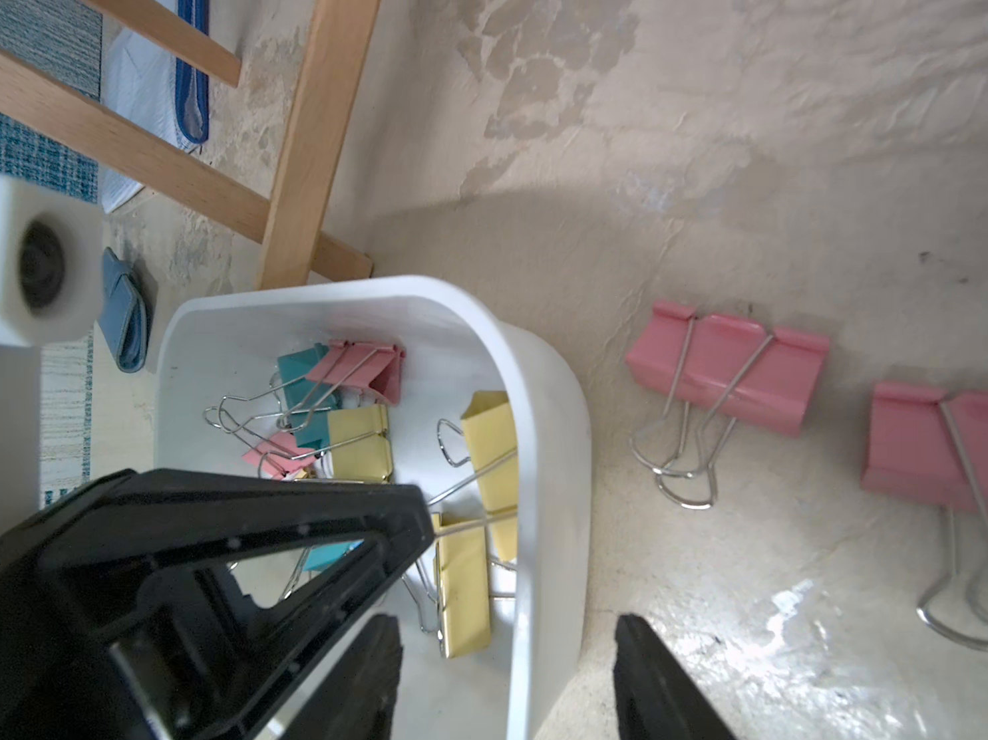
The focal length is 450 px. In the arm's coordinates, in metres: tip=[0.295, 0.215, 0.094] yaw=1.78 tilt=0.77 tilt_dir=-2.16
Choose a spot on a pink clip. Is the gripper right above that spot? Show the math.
Pink clip: pixel (360, 364)
Where the gripper would land: (636, 552)
Gap right in the picture: about -0.128 m
Gap up in the picture: about 0.068 m
Picture right, in the arm's axes = (cos(yaw), sin(yaw)) = (cos(1.78), sin(1.78)) = (-0.208, 0.978)
Picture up, in the arm's axes = (-sin(yaw), cos(yaw)) = (-0.978, -0.208)
Move = gap right * picture right + gap up * picture up = -0.128 * (-0.208, 0.978) + 0.068 * (-0.978, -0.208) = (-0.040, -0.139) m
New position = tip + move = (0.295, 0.215) + (-0.040, -0.139) = (0.255, 0.076) m
Distance to move = sqrt((-0.040)^2 + (-0.139)^2) = 0.145 m
Lined up (within 0.02 m)? 0.145 >= 0.02, so no
